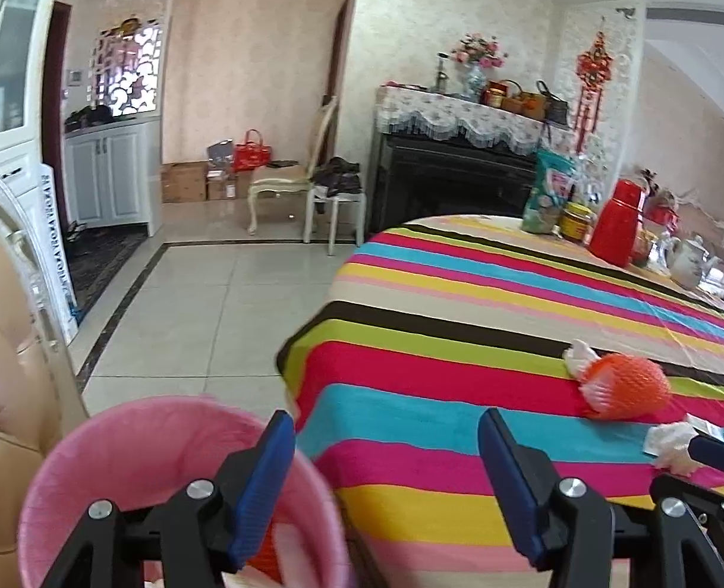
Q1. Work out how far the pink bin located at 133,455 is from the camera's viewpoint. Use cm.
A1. The pink bin located at 133,455 sits about 24.6 cm away.

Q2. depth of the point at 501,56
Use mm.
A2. The depth is 2177 mm.

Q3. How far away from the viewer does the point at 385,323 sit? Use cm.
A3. Somewhere near 45.3 cm.

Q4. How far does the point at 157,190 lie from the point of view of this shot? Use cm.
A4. 276.8 cm, roughly.

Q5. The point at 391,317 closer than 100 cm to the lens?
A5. Yes.

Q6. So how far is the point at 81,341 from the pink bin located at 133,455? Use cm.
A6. Around 171.8 cm.

